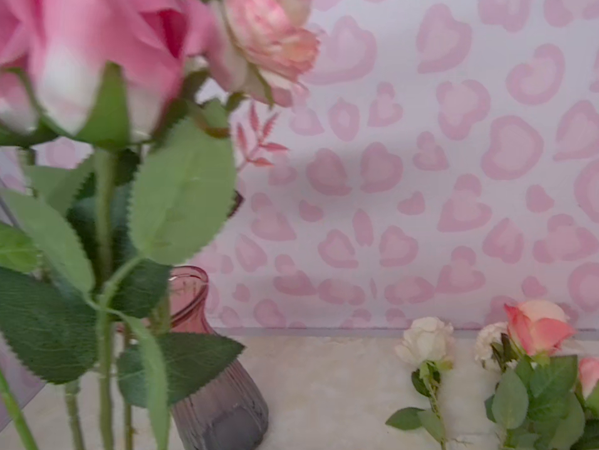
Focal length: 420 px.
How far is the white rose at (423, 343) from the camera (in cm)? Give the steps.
Real size ≈ 6.9 cm
Endpoints: (400, 343), (452, 343)
Size in the image = 452 - 400 = 52 px
Depth = focal length × real size / size in the image = 420 × 6.9 / 52 = 55.7 cm
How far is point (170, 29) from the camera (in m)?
0.131
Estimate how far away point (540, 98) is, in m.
0.461
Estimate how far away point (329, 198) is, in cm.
57.8
